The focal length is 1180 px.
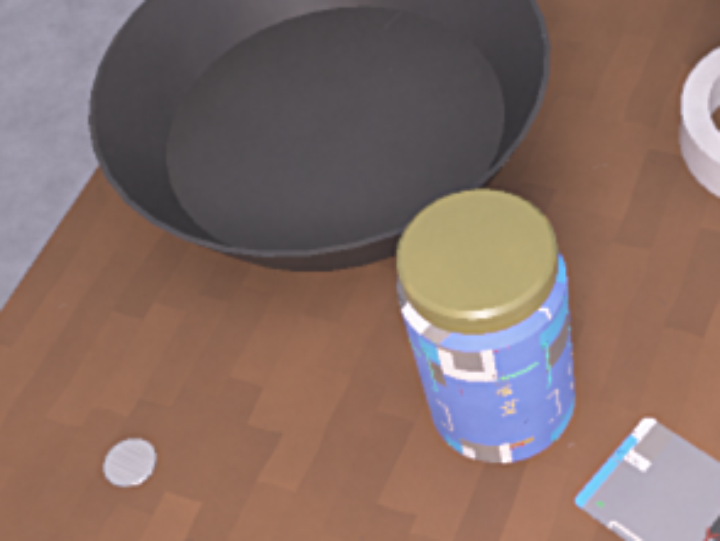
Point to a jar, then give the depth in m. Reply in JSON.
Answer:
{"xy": [488, 324], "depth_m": 0.430}

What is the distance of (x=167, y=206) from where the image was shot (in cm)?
62.2

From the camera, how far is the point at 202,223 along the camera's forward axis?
62.9 centimetres

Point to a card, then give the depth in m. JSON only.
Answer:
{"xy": [694, 515], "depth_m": 0.485}

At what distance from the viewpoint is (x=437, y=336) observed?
17.52 inches

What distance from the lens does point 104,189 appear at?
26.08 inches

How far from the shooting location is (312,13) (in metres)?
0.71

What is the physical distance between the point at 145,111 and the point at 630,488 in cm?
33.8

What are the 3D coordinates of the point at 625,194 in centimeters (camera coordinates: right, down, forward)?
(13.5, -3.9, 59.4)

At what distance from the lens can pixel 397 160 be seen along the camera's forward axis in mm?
631

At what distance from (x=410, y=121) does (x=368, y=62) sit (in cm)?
5.3

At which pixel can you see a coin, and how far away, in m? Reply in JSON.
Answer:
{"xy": [131, 463], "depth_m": 0.553}

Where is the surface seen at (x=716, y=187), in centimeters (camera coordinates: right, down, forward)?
(17.8, -4.2, 57.9)

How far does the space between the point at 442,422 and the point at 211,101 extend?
264 mm

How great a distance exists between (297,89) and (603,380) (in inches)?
9.99

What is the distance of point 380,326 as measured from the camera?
22.62 inches

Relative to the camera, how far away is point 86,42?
7.086 feet
